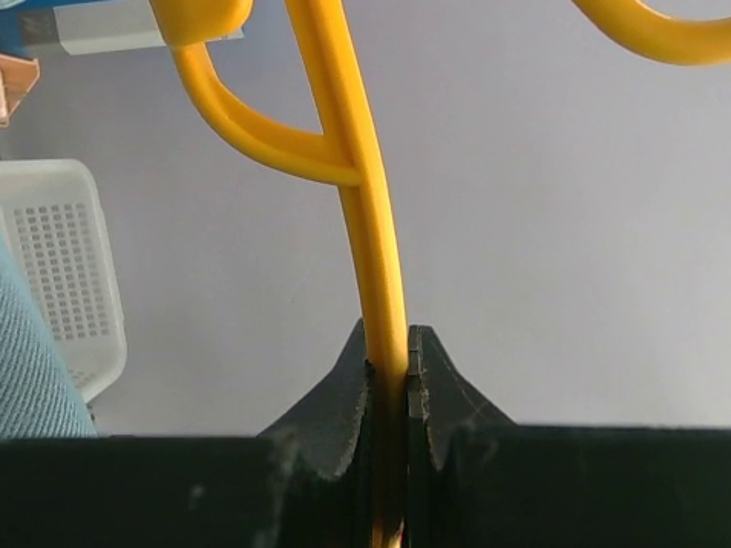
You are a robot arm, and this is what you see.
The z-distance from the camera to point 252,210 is 0.761 m.
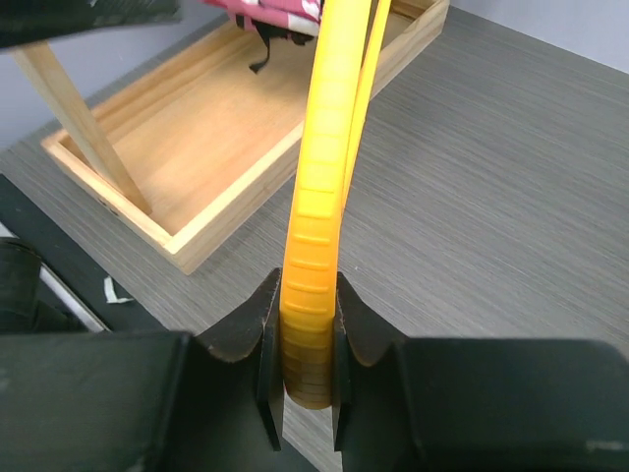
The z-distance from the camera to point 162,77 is 0.517 m.
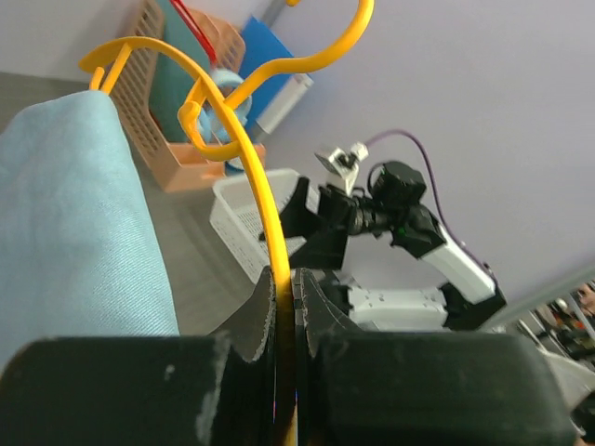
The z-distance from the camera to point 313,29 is 0.993 m.
